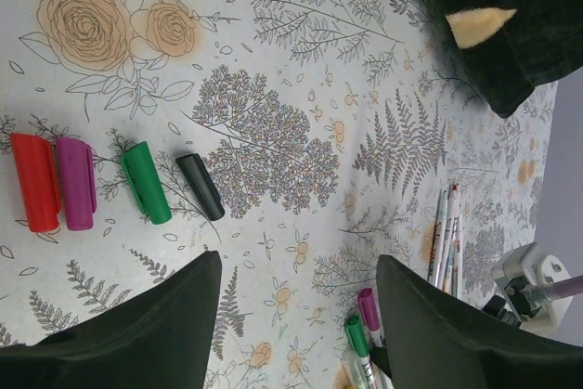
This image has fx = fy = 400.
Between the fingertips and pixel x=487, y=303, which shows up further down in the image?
pixel x=487, y=303
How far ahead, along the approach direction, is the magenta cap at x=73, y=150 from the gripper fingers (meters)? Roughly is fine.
0.05 metres
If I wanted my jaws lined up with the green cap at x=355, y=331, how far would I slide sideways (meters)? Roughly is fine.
right: 0.04 metres
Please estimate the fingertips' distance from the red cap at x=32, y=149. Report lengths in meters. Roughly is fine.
0.12 metres
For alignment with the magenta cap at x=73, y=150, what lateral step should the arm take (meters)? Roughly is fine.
left: 0.10 metres
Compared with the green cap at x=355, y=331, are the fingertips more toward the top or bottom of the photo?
top
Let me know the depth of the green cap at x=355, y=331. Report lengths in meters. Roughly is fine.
0.34 metres
